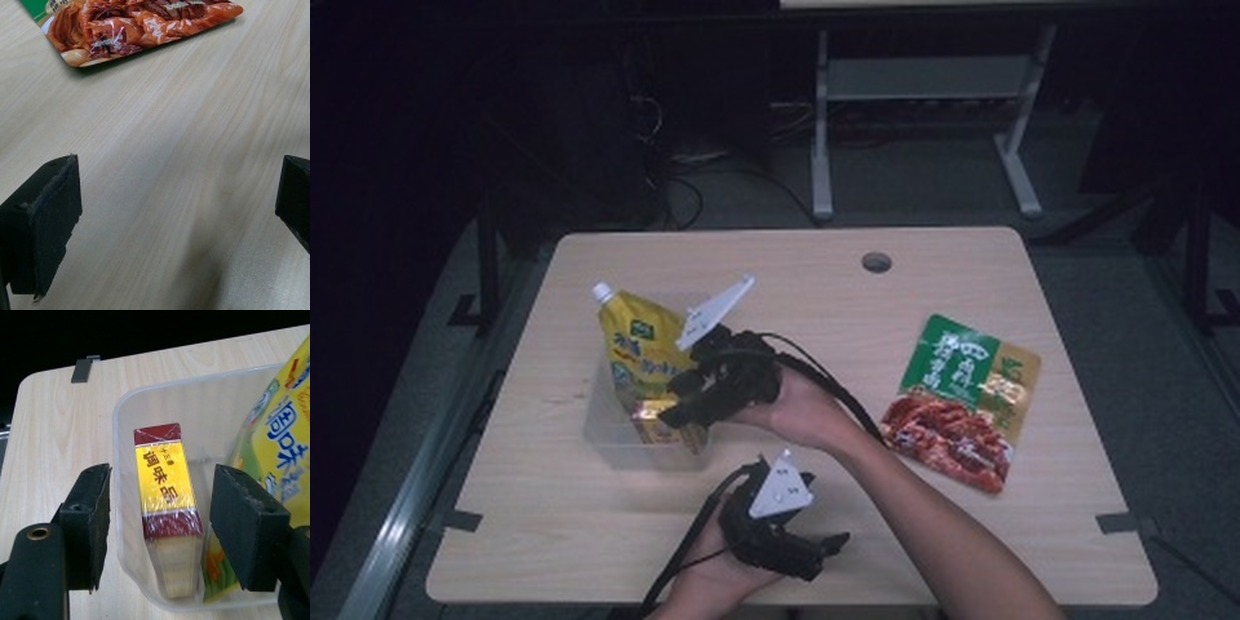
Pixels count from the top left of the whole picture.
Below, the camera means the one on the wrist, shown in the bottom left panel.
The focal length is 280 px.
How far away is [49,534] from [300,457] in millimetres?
111

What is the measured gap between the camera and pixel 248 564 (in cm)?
7.8

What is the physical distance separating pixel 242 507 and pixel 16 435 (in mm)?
300

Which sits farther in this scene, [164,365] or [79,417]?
[164,365]

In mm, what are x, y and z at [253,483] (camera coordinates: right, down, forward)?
(30, 6, 89)

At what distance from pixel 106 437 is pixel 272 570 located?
250mm

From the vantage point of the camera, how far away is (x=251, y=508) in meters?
0.076

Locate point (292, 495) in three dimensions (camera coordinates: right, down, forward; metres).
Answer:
(0.059, 0.013, 0.126)

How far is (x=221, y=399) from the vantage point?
22.2 centimetres

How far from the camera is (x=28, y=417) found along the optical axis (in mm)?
327

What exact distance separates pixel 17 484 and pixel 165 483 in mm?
212

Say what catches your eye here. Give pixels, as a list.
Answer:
- clear plastic bin [132,400]

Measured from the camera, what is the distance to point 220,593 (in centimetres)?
16.5

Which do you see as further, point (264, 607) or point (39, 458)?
point (39, 458)

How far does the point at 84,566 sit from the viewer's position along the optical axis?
7.2 cm

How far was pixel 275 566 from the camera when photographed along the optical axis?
0.075 meters

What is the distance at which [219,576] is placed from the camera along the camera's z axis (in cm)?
16.6

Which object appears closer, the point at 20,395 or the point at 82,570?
the point at 82,570
